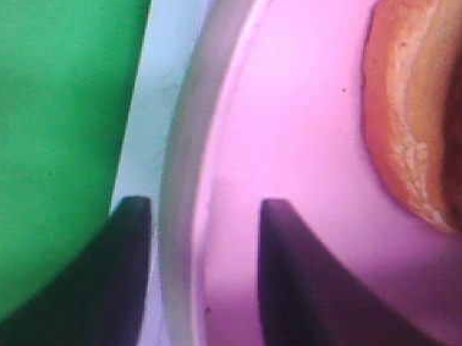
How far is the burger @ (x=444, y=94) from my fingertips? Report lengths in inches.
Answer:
Looks like 3.8 inches.
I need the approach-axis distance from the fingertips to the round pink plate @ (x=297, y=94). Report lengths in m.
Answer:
Around 0.068 metres forward.
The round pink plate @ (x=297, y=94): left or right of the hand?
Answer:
The answer is right.
